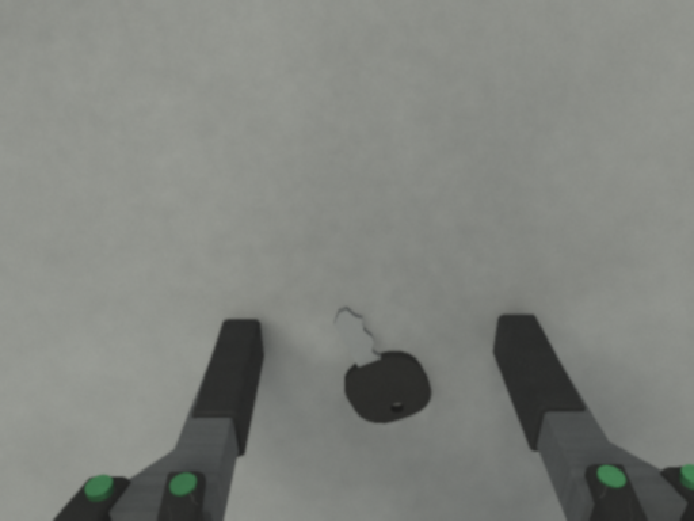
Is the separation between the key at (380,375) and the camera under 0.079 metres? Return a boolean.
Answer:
False
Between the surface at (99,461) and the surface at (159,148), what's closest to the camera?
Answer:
surface at (159,148)
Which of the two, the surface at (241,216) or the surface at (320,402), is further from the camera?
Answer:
surface at (320,402)
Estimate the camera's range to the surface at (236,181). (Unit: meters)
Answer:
0.124
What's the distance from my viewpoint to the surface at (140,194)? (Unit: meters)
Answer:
0.126
